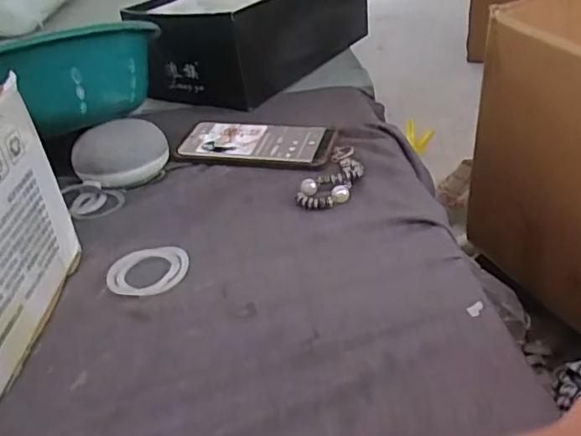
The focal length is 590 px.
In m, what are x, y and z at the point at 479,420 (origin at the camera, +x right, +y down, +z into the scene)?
(0.105, 0.112, 0.327)

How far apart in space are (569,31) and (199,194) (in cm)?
57.1

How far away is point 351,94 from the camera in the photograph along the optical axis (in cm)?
76.8

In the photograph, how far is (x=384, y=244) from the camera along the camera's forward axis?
48.2 centimetres

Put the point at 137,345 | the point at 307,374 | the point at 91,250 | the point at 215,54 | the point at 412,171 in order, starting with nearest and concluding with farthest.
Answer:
1. the point at 307,374
2. the point at 137,345
3. the point at 91,250
4. the point at 412,171
5. the point at 215,54

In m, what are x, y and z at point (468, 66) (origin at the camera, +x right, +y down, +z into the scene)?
(0.731, -0.623, 2.425)

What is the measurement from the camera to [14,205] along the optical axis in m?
0.411

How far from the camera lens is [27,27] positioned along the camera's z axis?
1.130 m

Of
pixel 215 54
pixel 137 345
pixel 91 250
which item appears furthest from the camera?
pixel 215 54

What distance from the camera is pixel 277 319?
416 millimetres

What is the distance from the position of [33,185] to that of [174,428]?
0.211m

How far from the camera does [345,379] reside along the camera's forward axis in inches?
14.55

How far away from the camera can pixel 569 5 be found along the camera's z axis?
2.534 ft

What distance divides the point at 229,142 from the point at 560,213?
16.11 inches

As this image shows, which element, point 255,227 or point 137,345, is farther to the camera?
point 255,227

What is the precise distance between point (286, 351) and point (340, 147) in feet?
0.942

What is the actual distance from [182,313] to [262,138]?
26.1cm

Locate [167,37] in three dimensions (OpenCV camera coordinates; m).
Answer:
(-0.157, -0.230, 0.751)

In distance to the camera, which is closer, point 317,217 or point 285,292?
point 285,292

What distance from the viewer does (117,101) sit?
622 mm

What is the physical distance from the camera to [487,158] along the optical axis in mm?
834

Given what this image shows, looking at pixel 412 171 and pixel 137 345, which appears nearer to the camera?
pixel 137 345

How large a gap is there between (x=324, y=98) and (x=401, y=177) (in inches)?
9.02
